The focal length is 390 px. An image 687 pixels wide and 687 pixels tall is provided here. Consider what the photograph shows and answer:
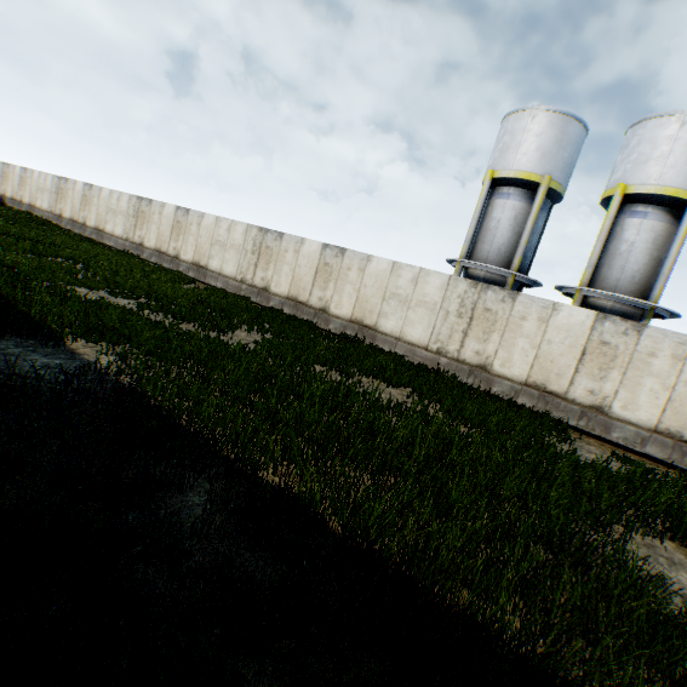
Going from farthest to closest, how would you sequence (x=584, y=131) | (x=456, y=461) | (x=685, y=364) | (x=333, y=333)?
(x=584, y=131)
(x=333, y=333)
(x=685, y=364)
(x=456, y=461)

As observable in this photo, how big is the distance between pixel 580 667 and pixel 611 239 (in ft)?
62.2

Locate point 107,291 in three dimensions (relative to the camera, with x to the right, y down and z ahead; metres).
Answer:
(-7.56, -1.66, 12.65)

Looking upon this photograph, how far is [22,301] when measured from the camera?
28.3 feet

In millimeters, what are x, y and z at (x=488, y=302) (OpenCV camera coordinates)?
(5168, -1458, 13648)

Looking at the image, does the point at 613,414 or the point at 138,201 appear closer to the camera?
the point at 613,414

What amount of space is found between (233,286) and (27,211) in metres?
23.7

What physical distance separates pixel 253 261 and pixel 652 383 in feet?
55.5

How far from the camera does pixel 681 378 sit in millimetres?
10817

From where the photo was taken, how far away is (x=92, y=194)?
27921mm

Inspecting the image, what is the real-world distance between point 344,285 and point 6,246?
12537 millimetres

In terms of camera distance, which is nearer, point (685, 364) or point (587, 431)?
point (685, 364)

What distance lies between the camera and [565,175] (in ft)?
60.7

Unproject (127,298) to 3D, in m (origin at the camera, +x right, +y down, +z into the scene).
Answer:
(-6.72, -1.39, 12.30)

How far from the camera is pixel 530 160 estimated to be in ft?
59.7

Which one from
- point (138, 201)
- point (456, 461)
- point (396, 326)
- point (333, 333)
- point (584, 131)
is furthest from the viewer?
point (138, 201)

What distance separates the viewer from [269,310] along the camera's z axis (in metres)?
17.1

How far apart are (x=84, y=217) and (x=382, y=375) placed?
2804cm

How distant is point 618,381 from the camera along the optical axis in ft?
38.1

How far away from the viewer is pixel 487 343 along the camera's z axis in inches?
537

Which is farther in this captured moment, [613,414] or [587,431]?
[587,431]

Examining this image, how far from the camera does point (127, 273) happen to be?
15.8m

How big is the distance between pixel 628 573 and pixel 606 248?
1661 centimetres
